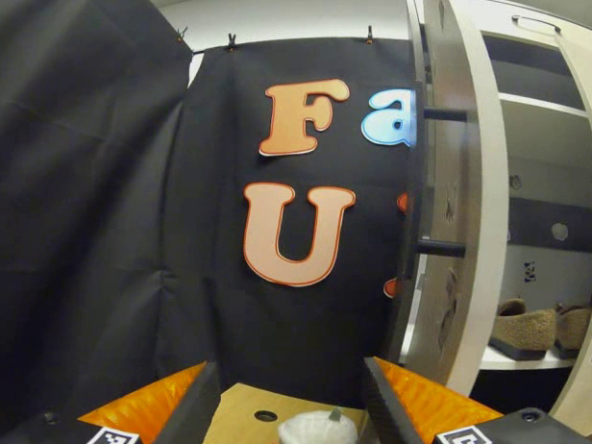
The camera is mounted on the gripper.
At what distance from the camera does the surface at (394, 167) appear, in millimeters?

834 mm.

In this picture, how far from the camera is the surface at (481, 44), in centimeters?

14.9 cm.

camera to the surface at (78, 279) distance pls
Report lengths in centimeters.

57.4 cm.

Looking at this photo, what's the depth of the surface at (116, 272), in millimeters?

693 mm.

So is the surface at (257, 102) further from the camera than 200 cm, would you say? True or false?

False.

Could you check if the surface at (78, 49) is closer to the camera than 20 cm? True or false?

False.

